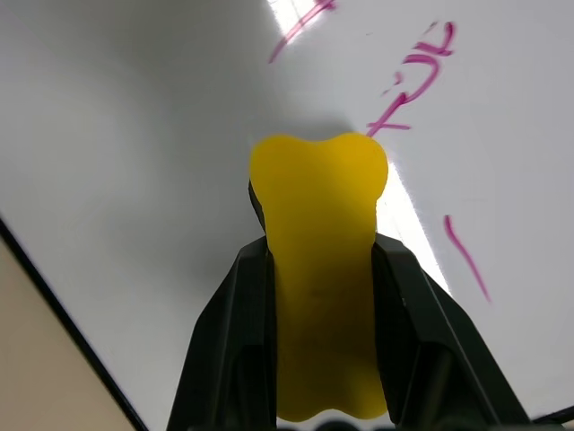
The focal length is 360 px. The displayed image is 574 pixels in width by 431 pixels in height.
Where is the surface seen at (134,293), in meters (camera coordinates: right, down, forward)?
(-0.050, 0.026, 0.118)

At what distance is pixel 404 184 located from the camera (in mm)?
114

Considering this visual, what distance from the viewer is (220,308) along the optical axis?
68mm

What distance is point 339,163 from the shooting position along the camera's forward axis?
0.267ft

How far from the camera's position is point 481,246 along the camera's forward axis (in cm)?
11.9

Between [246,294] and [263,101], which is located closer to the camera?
[246,294]

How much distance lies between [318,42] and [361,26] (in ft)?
0.042

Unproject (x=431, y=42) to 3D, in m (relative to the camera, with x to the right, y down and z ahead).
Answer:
(0.043, -0.050, 0.101)

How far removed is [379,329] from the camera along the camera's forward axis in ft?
0.255

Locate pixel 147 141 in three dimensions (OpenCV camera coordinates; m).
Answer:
(-0.041, -0.022, 0.106)

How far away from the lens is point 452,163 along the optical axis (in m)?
0.112

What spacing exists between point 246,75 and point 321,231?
0.054 meters

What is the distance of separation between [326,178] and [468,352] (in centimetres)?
4.4

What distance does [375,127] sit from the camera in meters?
0.109

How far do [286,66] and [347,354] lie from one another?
0.262 ft

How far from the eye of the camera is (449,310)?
0.066 metres

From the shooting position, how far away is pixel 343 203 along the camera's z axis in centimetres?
8.1

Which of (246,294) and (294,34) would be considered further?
(294,34)

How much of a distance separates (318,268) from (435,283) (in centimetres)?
2.4

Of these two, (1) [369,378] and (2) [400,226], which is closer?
(1) [369,378]

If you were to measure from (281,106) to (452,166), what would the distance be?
0.188ft
